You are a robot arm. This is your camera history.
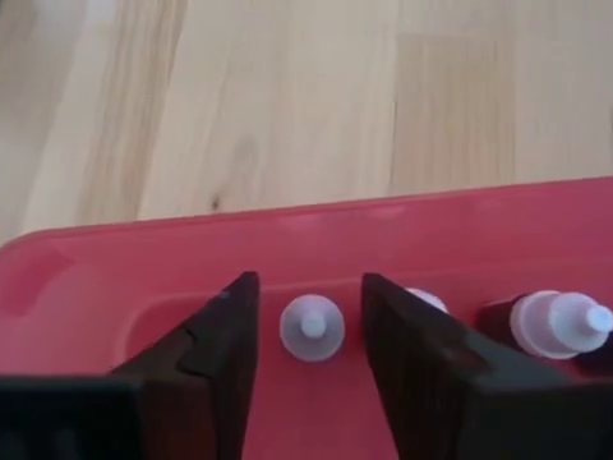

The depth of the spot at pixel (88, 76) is 0.173 m.
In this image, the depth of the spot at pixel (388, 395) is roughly 0.088 m.
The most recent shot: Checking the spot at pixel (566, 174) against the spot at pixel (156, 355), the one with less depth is the spot at pixel (156, 355).
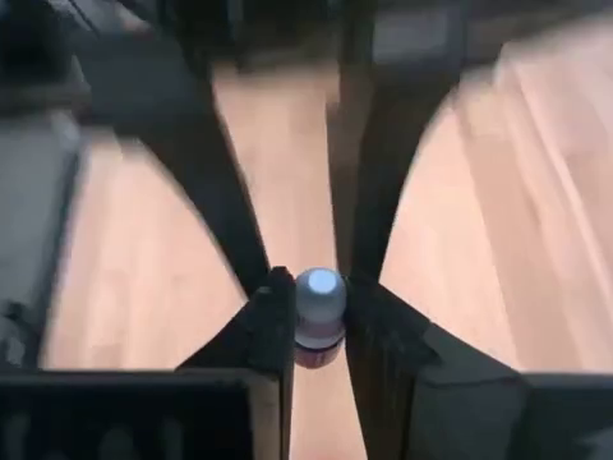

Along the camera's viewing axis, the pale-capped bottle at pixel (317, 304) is 0.098 m out.
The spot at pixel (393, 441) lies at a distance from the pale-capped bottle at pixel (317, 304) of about 0.037 m.
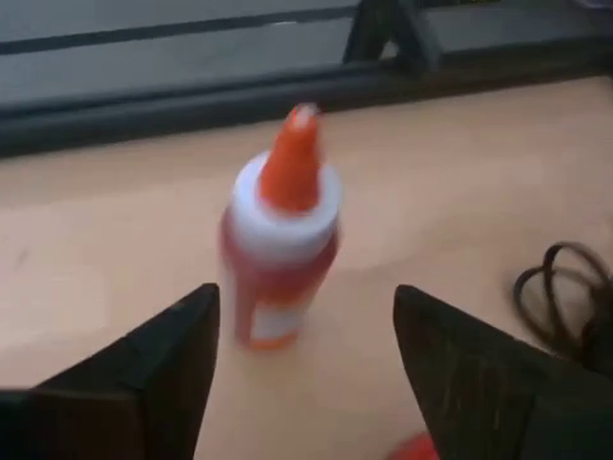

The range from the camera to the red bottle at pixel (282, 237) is 0.100 m.
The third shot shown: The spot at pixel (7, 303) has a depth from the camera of 0.167 m.
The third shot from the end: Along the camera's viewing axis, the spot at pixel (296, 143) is 0.164 m out.
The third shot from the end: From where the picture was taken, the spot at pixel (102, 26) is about 0.180 m away.
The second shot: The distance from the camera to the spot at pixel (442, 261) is 0.421 m.
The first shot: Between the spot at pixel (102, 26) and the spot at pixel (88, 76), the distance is 0.026 m.
